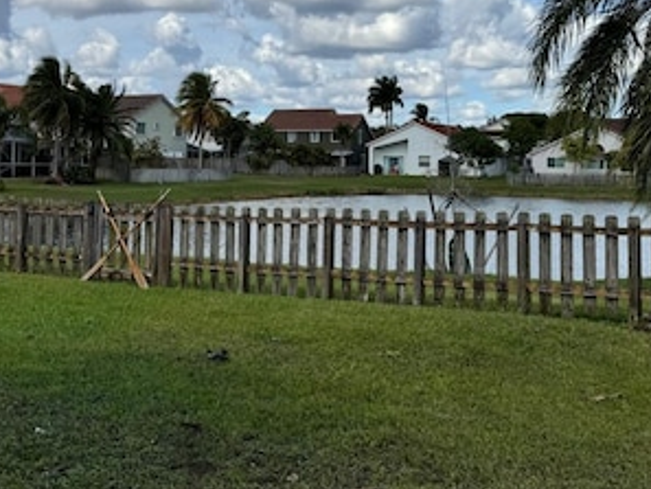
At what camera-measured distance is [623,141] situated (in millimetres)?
13324

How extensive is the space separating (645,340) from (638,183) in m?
5.56

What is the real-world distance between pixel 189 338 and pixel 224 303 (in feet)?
6.47

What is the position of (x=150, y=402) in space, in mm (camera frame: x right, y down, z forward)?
(-963, 861, 5457)

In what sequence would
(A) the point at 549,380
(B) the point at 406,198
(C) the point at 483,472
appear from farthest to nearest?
(B) the point at 406,198 > (A) the point at 549,380 > (C) the point at 483,472

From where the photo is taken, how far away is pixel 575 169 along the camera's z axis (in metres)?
68.1

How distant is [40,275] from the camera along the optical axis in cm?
1166

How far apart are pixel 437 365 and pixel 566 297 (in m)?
3.00

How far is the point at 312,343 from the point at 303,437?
2.66 meters

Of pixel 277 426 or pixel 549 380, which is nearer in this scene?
pixel 277 426

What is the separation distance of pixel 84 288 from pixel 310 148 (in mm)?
67462

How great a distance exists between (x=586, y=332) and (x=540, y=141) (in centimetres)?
6813

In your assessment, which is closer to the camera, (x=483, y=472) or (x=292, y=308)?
(x=483, y=472)

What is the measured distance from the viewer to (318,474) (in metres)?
4.41

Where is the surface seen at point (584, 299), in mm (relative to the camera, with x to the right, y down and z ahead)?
(2361, 486, 9607)

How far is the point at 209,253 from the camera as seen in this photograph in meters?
11.1

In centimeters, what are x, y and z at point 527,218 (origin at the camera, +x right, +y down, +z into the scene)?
(186, -26, 958)

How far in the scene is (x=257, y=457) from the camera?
4606 millimetres

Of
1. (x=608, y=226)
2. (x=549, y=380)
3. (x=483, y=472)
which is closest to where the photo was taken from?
(x=483, y=472)

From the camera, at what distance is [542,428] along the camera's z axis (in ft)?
17.7

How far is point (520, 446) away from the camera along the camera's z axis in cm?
501

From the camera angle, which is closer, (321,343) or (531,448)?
(531,448)

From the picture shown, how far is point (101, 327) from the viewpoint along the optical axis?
7.97 m
